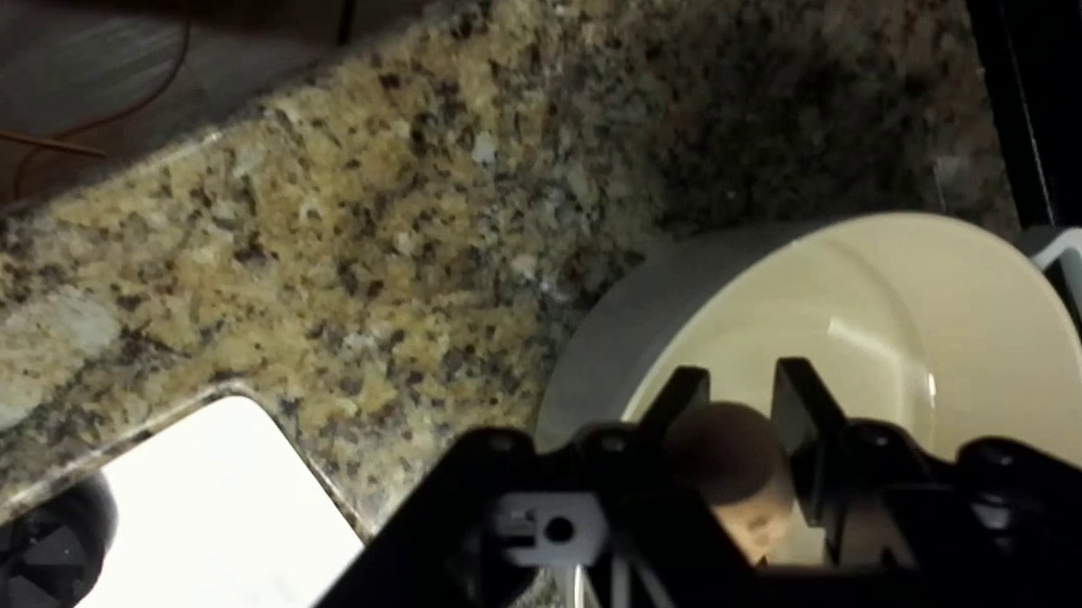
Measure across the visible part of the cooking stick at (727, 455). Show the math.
Real size: about 2.8 cm
Edges: (687, 411), (789, 523)
Size in pixels = sqrt((789 - 687)^2 + (523 - 411)^2) = 151 px
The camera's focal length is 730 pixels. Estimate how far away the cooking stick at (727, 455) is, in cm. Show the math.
Depth = focal length * real size / size in pixels = 730 * 2.8 / 151 = 13.5 cm
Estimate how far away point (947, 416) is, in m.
0.39
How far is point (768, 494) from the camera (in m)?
0.13
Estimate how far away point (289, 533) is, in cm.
31.6
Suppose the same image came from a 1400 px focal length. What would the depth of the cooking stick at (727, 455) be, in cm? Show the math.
Depth = focal length * real size / size in pixels = 1400 * 2.8 / 151 = 26.0 cm
